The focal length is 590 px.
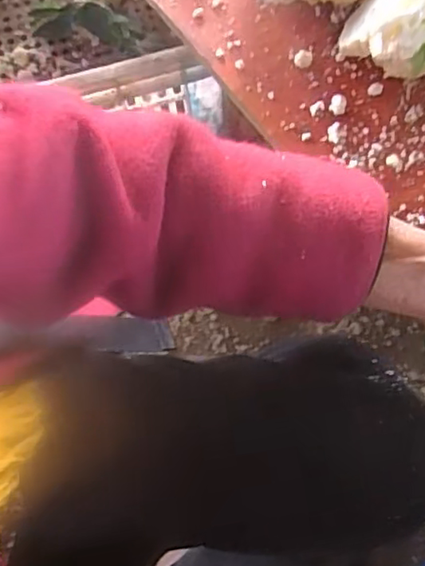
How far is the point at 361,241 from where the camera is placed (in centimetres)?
27.1

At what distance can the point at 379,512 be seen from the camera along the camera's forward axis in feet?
1.05

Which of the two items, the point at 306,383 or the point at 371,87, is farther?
the point at 371,87

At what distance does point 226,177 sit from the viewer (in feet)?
0.89

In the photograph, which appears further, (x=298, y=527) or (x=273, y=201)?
(x=298, y=527)

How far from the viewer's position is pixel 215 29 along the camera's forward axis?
1.502 ft

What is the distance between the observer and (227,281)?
289mm

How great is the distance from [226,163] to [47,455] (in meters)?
0.19

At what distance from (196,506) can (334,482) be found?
3.21 inches

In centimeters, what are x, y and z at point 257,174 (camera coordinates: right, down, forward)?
(2.2, -5.0, 27.5)

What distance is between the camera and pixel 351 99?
16.87 inches

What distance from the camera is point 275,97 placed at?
0.43 meters

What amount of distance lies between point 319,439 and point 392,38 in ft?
0.84

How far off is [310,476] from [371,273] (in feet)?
0.43

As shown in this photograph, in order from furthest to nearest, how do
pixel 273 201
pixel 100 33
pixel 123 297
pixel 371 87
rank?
pixel 100 33 → pixel 371 87 → pixel 123 297 → pixel 273 201

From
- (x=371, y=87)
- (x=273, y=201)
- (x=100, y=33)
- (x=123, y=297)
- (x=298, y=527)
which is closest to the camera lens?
(x=273, y=201)

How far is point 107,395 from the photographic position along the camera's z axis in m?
0.34

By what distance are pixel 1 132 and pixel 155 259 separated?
8.2 centimetres

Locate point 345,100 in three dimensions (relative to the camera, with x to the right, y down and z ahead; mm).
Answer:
(99, -132, 427)

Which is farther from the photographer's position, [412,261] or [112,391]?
[112,391]

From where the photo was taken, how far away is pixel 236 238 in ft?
0.90

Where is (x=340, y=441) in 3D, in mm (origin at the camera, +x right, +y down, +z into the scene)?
(75, 92, 332)

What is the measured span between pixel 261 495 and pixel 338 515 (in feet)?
0.15
